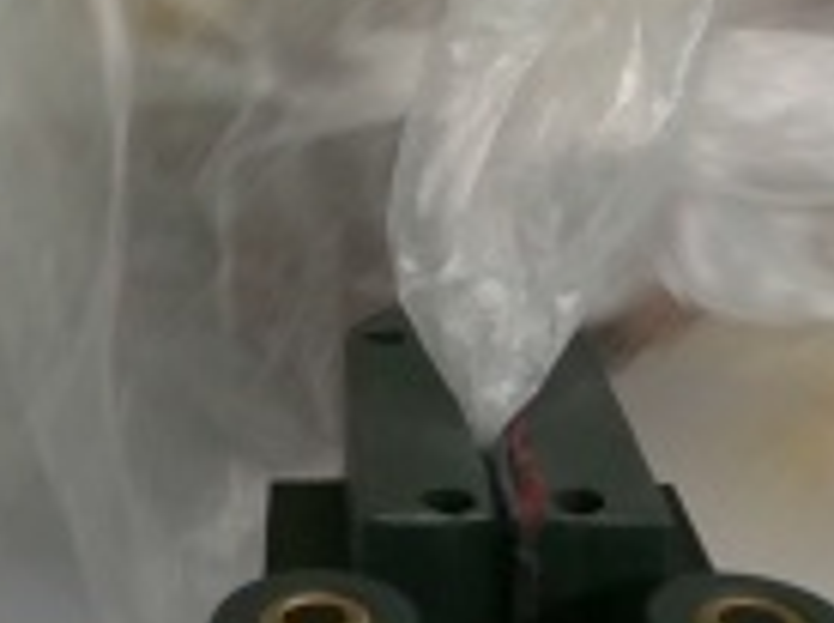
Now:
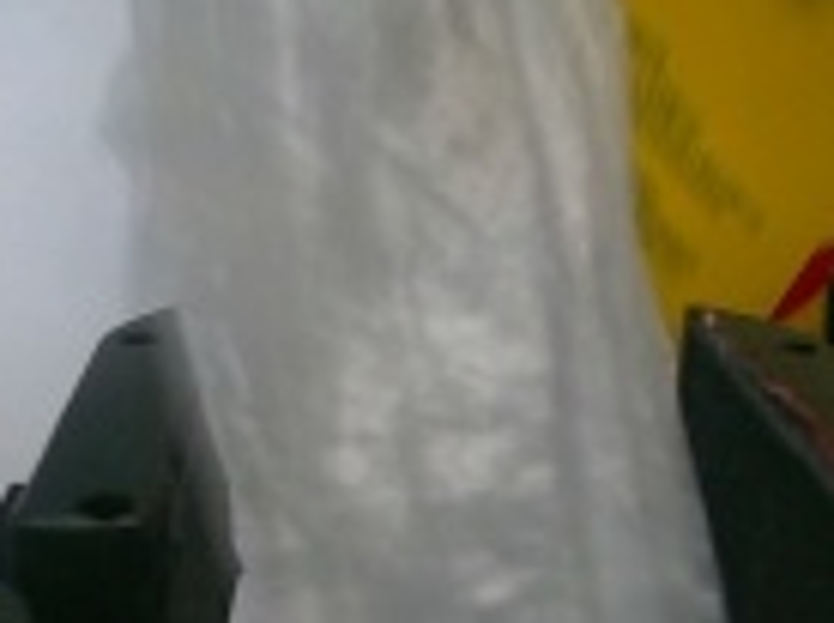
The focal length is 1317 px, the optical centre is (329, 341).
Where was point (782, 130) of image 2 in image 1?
out of view
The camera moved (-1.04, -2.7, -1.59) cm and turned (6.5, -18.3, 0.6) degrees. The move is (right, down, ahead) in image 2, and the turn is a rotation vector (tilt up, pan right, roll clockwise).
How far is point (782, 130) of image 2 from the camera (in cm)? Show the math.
Same point in image 1: out of view, so can't triangulate
Depth by eye ≈ 11.8 cm
